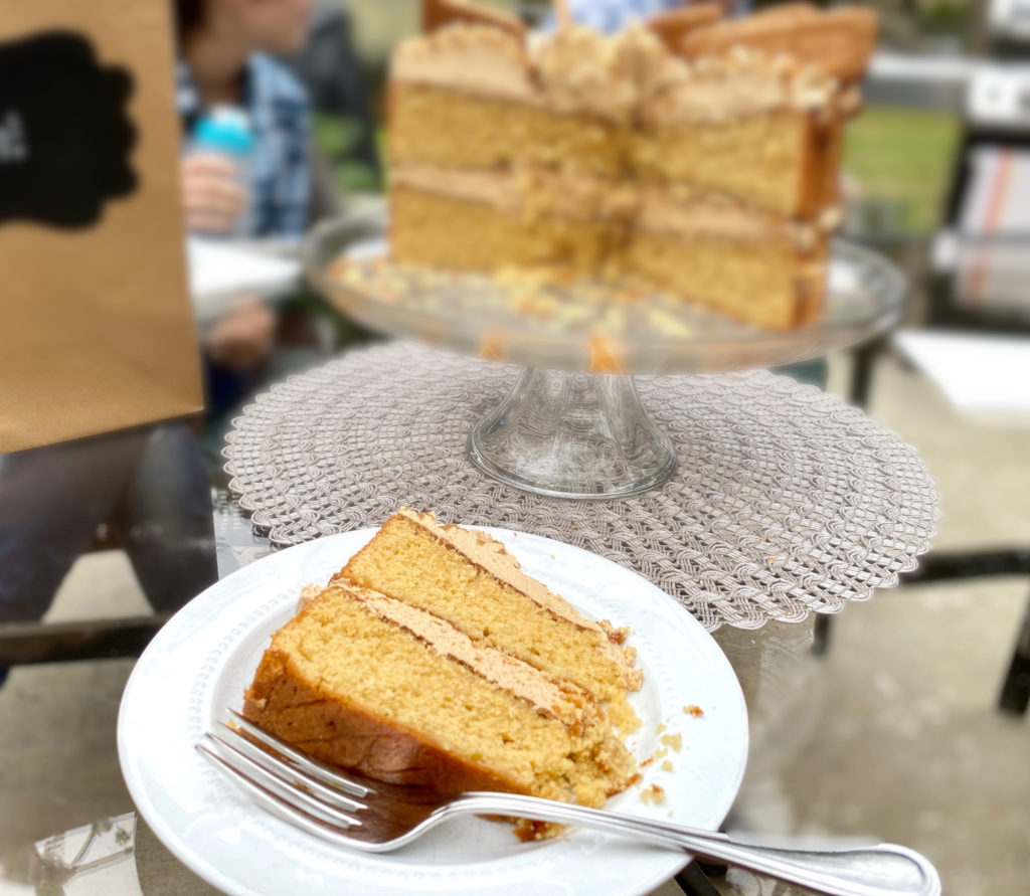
Measured from the camera, the farther of the point at (535, 436) and the point at (99, 644) is the point at (535, 436).
A string stretched from the round placemat at (687, 534) to the point at (54, 319) would measure 0.29 m.
The round placemat at (687, 534) sits 0.66 m from the camera.
Measured from the camera, the point at (54, 319) is 0.60 m away.
In this image, the depth of the point at (636, 607) is roughly 0.57 m.
